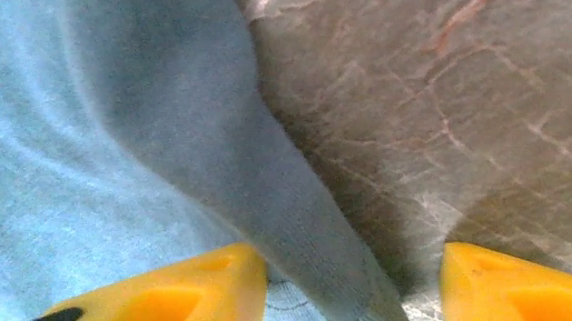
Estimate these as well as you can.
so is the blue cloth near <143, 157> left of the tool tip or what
yes
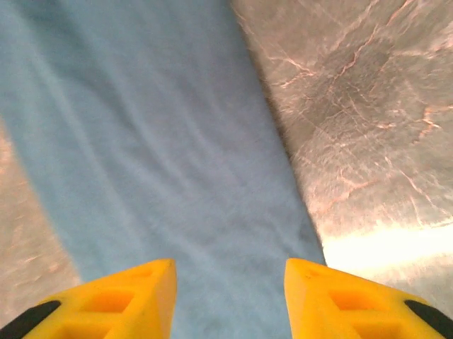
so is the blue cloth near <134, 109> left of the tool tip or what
yes
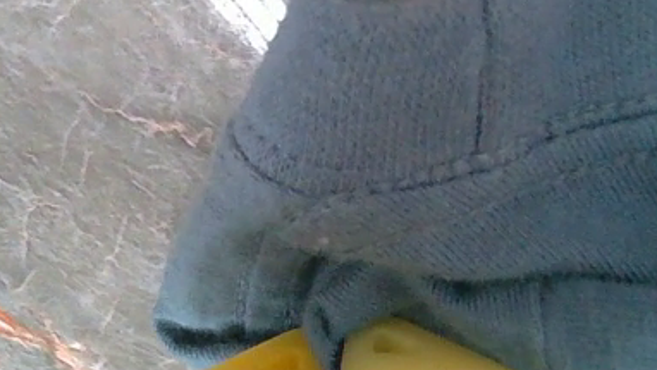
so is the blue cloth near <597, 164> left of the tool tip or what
no
